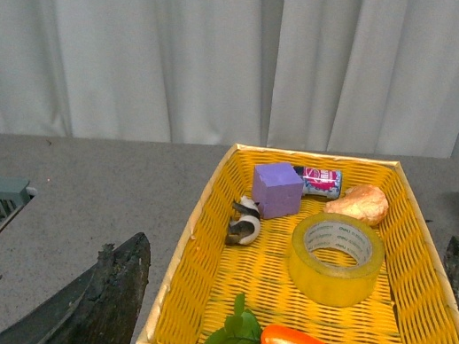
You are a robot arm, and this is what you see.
If this picture were projected onto a screen, which side would the basket at pixel <408, 327> be on for the audience in front: left or right? Answer: right
Does the right side of the frame lie nearer to the tape than the left side does? Answer: yes
